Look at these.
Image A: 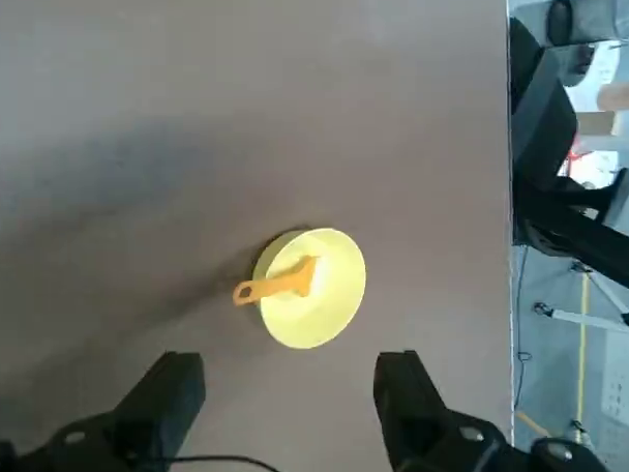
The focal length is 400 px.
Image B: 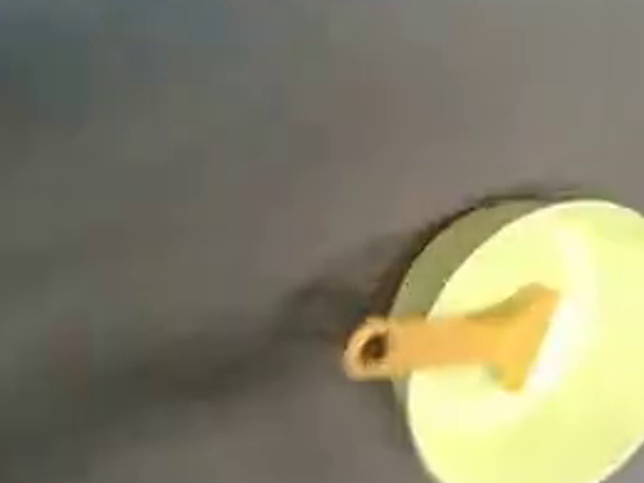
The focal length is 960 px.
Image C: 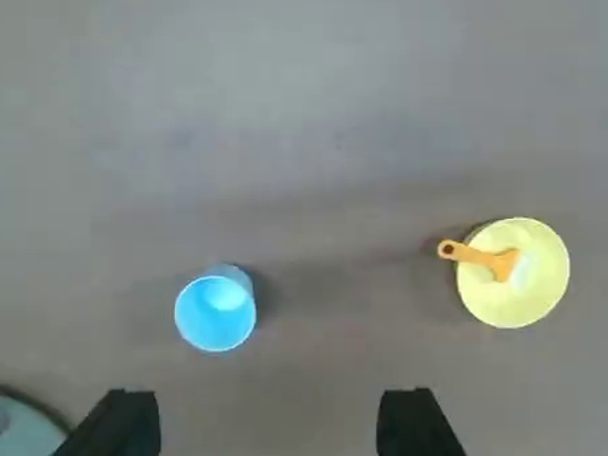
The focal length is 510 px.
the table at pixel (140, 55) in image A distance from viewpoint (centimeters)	30.1
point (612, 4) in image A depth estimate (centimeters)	158.4
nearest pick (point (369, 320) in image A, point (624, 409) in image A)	point (369, 320) in image A
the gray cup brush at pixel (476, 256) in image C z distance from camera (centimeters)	52.7
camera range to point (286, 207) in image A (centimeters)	39.5
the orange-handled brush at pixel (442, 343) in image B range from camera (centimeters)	31.2
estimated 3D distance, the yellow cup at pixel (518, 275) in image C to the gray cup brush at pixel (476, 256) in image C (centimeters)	8.0
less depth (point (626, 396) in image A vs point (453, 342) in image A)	point (453, 342) in image A
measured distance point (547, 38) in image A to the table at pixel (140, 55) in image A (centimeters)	204.2
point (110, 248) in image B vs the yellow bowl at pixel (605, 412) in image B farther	yellow bowl at pixel (605, 412) in image B
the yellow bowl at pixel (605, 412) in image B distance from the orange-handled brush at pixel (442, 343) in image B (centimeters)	9.8
